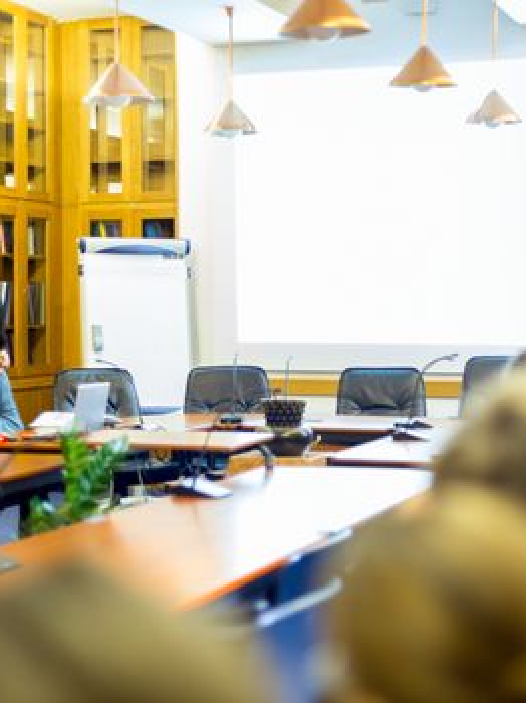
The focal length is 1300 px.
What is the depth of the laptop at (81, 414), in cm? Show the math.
Edge pixels: (30, 424), (106, 419)
Real size ≈ 33.0 cm
Size in pixels = sqrt((106 - 30)^2 + (424 - 419)^2) = 76 px
Distance from the camera = focal length * real size / size in pixels = 1300 * 33.0 / 76 = 564.5 cm
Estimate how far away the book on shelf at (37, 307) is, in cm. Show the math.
Edge pixels: (36, 282), (36, 326)
Real size ≈ 31.1 cm
Size in pixels = 326 - 282 = 44 px
Distance from the camera = focal length * real size / size in pixels = 1300 * 31.1 / 44 = 918.9 cm
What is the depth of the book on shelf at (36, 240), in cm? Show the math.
Edge pixels: (36, 217), (36, 258)
Real size ≈ 28.7 cm
Size in pixels = 258 - 217 = 41 px
Distance from the camera = focal length * real size / size in pixels = 1300 * 28.7 / 41 = 910.0 cm
